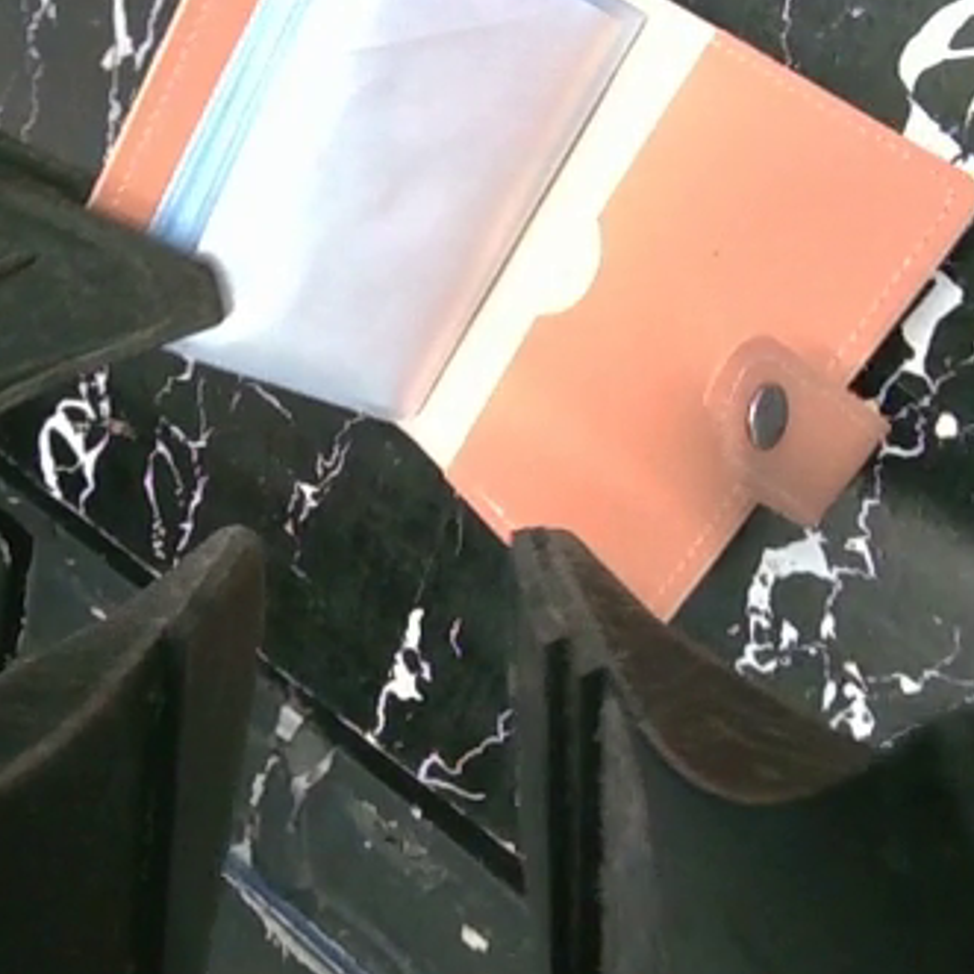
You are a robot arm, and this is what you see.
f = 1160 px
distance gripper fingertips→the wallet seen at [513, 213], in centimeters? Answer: Roughly 10.1 centimeters
